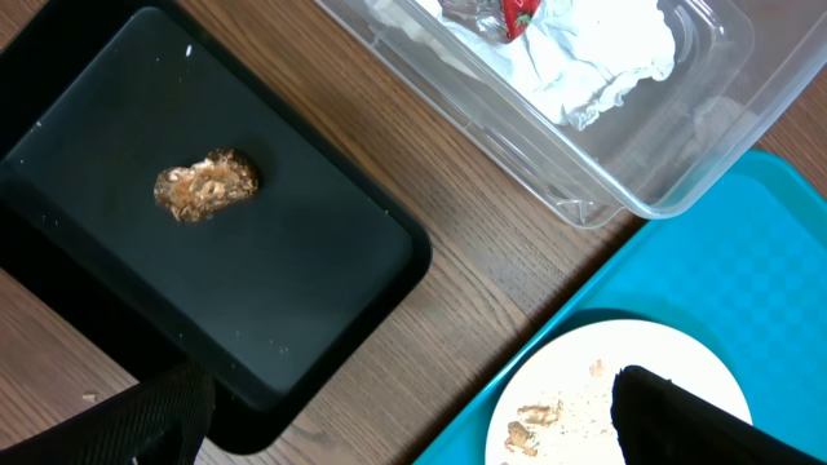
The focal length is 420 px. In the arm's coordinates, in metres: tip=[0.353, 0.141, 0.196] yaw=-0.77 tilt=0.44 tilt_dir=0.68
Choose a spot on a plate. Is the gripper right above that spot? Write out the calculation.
Plate: at (564, 380)
Where the gripper would land: (395, 276)
Error right in the picture ~ 0.121 m
Error up in the picture ~ -0.073 m
Picture right, in the arm's axes = (cos(yaw), sin(yaw)) = (cos(-0.77), sin(-0.77)) = (0.718, -0.696)
Picture up, in the arm's axes = (-sin(yaw), cos(yaw)) = (0.696, 0.718)
Move = error right * picture right + error up * picture up = 0.121 * (0.718, -0.696) + (-0.073) * (0.696, 0.718) = (0.036, -0.137) m
New position = tip + move = (0.353, 0.141) + (0.036, -0.137) = (0.389, 0.004) m
Length of the move = sqrt(0.036**2 + (-0.137)**2) = 0.142 m
Lined up (within 0.02 m)? 0.142 >= 0.02, so no
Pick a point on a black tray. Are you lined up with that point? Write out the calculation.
Black tray: at (256, 291)
Where the gripper would land: (395, 276)
Error right in the picture ~ -0.097 m
Error up in the picture ~ -0.012 m
Picture right, in the arm's axes = (cos(yaw), sin(yaw)) = (cos(-0.77), sin(-0.77)) = (0.718, -0.696)
Picture up, in the arm's axes = (-sin(yaw), cos(yaw)) = (0.696, 0.718)
Move = error right * picture right + error up * picture up = -0.097 * (0.718, -0.696) + (-0.012) * (0.696, 0.718) = (-0.078, 0.059) m
New position = tip + move = (0.353, 0.141) + (-0.078, 0.059) = (0.275, 0.200) m
Length of the move = sqrt((-0.078)**2 + 0.059**2) = 0.098 m
Lined up (within 0.02 m)? 0.098 >= 0.02, so no
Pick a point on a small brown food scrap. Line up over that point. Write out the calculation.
Small brown food scrap: at (199, 189)
Where the gripper would land: (395, 276)
Error right in the picture ~ -0.125 m
Error up in the picture ~ 0.057 m
Picture right, in the arm's axes = (cos(yaw), sin(yaw)) = (cos(-0.77), sin(-0.77)) = (0.718, -0.696)
Picture up, in the arm's axes = (-sin(yaw), cos(yaw)) = (0.696, 0.718)
Move = error right * picture right + error up * picture up = -0.125 * (0.718, -0.696) + 0.057 * (0.696, 0.718) = (-0.050, 0.128) m
New position = tip + move = (0.353, 0.141) + (-0.050, 0.128) = (0.303, 0.269) m
Length of the move = sqrt((-0.050)**2 + 0.128**2) = 0.137 m
Lined up before the move (within 0.02 m)? 0.137 >= 0.02, so no
